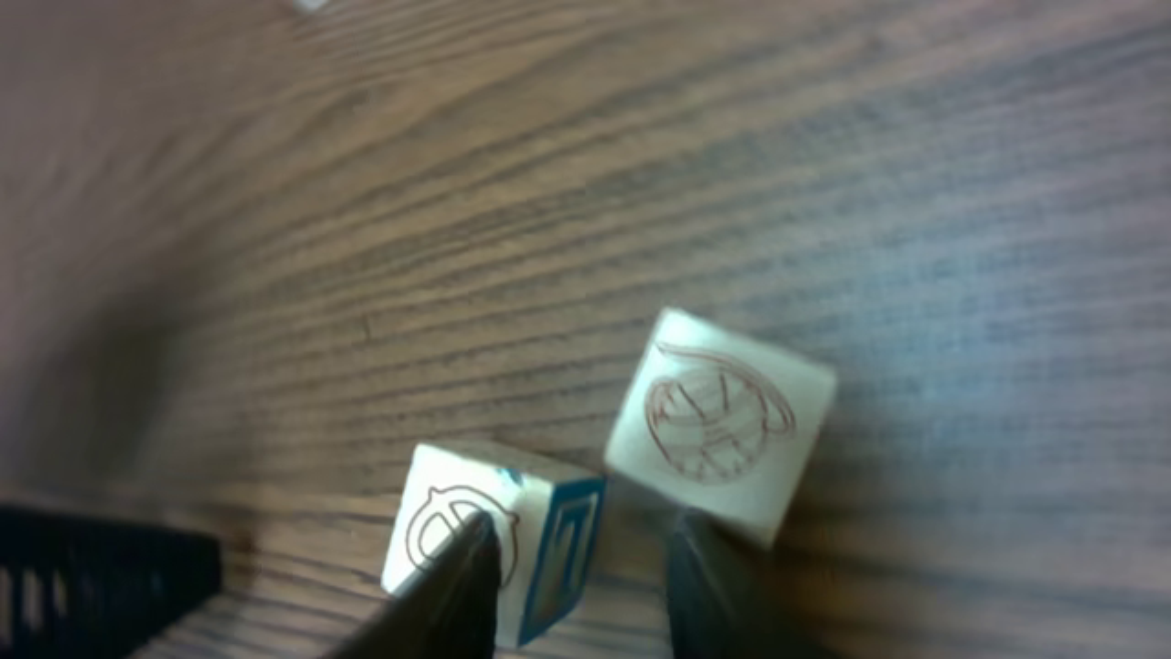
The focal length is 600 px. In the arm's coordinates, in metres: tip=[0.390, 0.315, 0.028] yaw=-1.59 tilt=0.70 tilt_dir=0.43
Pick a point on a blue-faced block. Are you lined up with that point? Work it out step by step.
Blue-faced block: pixel (555, 546)
Where the gripper would land if lowered straight down: (635, 519)
Error right in the image: about -0.010 m
Error up in the image: about -0.003 m
Image right, in the arm's axes = (cos(yaw), sin(yaw)) = (cos(-1.59), sin(-1.59)) = (-0.019, -1.000)
Image up, in the arm's axes = (-sin(yaw), cos(yaw)) = (1.000, -0.019)
Move = error right * image right + error up * image up = -0.010 * (-0.019, -1.000) + (-0.003) * (1.000, -0.019) = (-0.003, 0.010) m
Target = tip + move = (0.390, 0.315) + (-0.003, 0.010) = (0.387, 0.325) m
Length of the move = sqrt((-0.003)^2 + 0.010^2) = 0.010 m
Lined up (within 0.02 m)? 0.010 < 0.02, so yes
